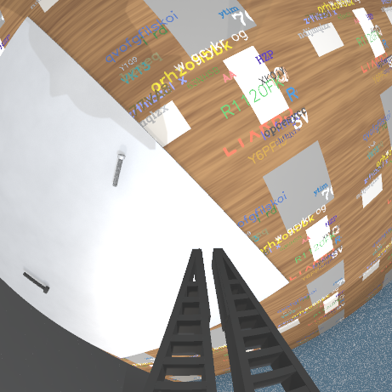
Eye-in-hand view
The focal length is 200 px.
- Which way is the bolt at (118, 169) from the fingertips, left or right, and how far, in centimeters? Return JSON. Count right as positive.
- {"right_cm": -6.1}
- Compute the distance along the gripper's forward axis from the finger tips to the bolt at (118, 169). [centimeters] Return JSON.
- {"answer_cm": 7.6}
